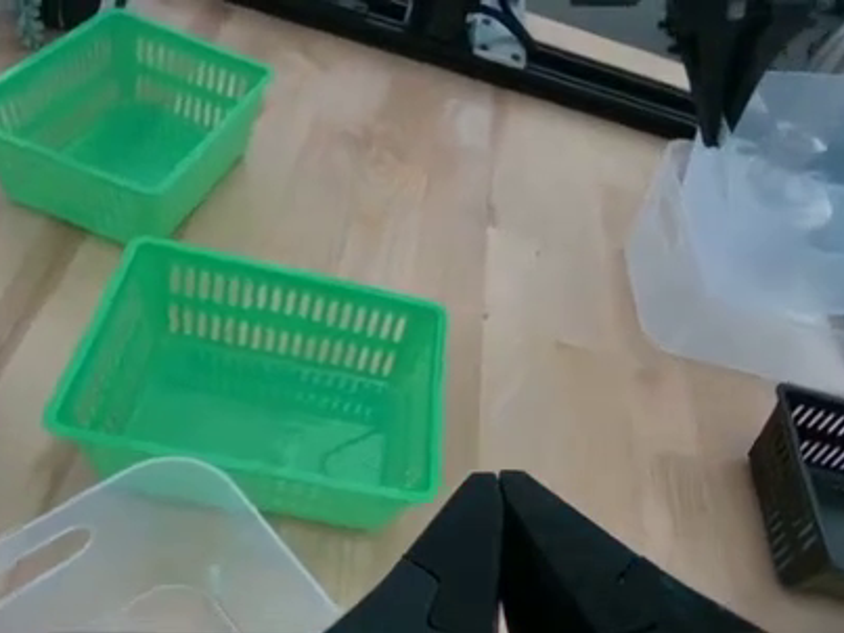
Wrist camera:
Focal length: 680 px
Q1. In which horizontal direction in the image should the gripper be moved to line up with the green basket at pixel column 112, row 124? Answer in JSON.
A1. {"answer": "left"}

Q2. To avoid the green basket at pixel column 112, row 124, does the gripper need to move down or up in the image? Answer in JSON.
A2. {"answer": "down"}

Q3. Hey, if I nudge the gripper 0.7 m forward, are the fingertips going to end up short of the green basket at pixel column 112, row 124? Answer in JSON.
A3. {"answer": false}

